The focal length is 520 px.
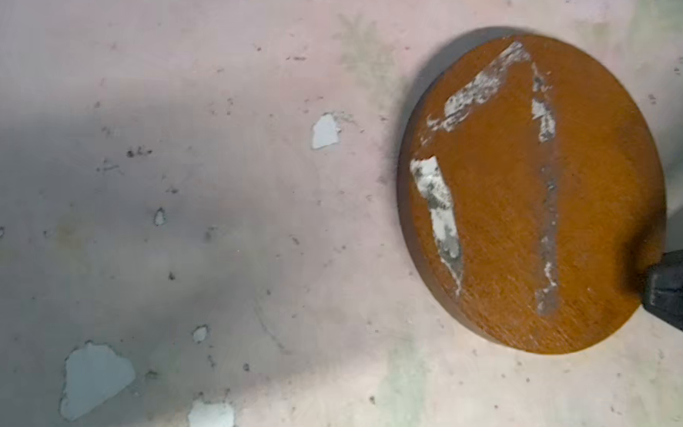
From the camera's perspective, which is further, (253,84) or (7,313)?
(253,84)

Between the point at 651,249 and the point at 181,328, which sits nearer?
the point at 181,328

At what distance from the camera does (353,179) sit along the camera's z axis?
0.578ft

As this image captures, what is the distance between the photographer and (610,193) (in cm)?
19.2

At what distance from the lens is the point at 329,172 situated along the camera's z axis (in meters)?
0.174

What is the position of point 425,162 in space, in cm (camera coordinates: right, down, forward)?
(2.8, -1.6, 17.5)

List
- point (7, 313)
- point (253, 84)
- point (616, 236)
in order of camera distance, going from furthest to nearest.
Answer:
point (616, 236) > point (253, 84) > point (7, 313)

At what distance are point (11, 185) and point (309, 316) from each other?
9.4 centimetres

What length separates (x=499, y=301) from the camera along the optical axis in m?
0.177

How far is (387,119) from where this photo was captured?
181 millimetres

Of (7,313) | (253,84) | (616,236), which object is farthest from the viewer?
(616,236)

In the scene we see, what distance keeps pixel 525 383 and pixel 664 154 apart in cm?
10.9

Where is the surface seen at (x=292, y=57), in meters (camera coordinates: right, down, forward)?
(-0.017, -0.049, 0.172)

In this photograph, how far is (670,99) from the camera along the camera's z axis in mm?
219

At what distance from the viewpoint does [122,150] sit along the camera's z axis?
15.6 centimetres

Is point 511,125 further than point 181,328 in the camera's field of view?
Yes

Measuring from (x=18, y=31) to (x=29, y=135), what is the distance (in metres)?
0.029

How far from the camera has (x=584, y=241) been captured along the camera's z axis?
18.8 cm

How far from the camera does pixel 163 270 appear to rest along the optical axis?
0.516 ft

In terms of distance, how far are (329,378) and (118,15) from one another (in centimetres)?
12.5

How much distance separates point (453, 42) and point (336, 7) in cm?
4.6

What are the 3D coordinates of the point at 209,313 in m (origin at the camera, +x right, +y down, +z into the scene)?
(-0.040, 0.028, 0.161)

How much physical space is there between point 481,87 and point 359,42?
0.046m
